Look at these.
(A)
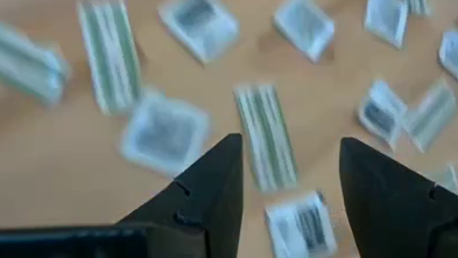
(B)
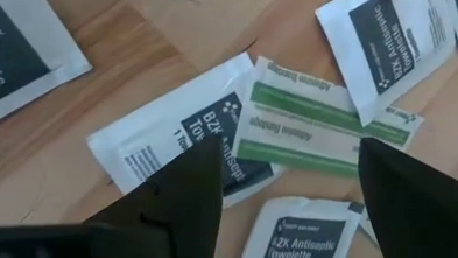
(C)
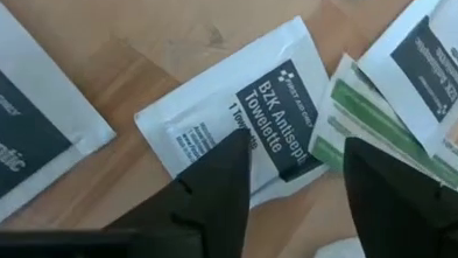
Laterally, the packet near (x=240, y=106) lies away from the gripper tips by 16 millimetres to the left.
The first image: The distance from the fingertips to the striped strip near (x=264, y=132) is 185 millimetres.
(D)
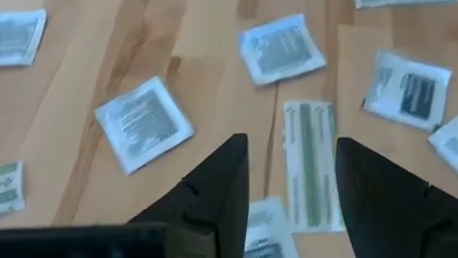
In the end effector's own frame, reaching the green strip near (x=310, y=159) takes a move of 22 millimetres to the right, 75 millimetres down and 122 millimetres forward.
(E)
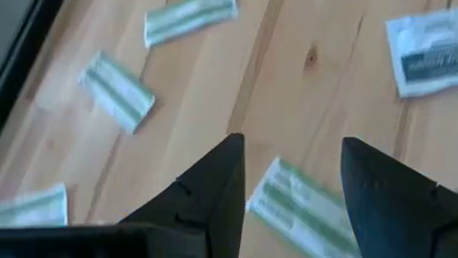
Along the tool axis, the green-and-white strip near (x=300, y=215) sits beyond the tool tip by 98 millimetres.
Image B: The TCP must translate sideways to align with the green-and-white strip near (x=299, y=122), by 4 millimetres to the right.
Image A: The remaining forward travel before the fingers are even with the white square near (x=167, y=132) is 146 millimetres.
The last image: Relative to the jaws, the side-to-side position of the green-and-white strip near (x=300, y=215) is 14 millimetres to the right.
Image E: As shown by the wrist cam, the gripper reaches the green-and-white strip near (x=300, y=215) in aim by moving down.
